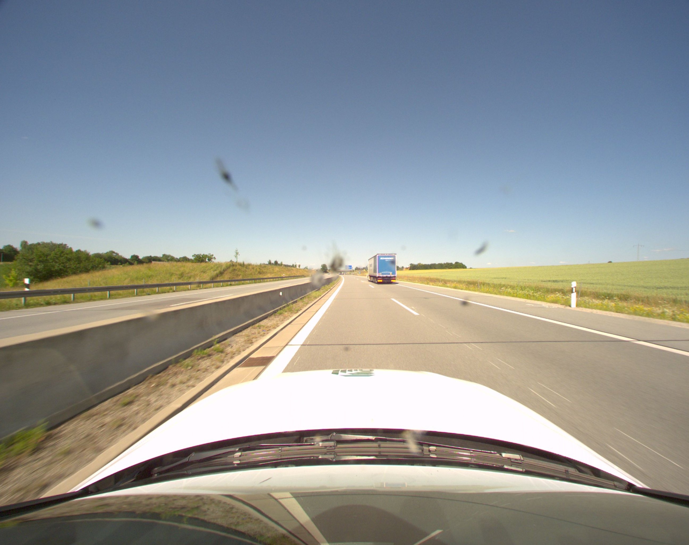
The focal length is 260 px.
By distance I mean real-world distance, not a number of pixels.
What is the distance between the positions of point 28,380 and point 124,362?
96cm

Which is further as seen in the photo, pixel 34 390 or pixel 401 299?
pixel 401 299

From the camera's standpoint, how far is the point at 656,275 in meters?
40.0

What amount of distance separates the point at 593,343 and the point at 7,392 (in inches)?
339

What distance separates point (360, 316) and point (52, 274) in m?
62.0

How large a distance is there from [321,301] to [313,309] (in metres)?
3.31

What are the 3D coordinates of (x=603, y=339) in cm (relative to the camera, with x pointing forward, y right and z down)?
(560, 553, 147)

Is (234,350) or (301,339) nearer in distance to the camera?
(234,350)

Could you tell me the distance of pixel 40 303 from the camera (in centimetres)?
1231

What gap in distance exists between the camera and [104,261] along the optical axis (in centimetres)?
5759

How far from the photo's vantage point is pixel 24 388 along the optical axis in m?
2.43

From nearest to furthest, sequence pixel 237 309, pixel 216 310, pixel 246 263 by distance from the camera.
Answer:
pixel 216 310
pixel 237 309
pixel 246 263

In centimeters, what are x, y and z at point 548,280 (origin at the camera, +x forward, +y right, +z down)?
(4316, 3336, 161)

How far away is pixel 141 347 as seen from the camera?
3.73 meters

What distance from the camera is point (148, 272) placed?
4081 centimetres

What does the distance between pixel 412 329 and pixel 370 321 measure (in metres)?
1.53

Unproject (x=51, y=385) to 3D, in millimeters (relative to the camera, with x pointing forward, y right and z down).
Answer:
(2606, -3013, 1138)

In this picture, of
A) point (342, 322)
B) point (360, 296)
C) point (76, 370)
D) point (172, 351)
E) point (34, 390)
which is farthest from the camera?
point (360, 296)

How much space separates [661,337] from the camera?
5.72 meters

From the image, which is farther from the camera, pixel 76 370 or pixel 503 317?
pixel 503 317

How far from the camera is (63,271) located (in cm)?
4582

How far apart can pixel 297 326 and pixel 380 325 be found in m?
2.44

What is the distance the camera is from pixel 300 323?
26.5 ft
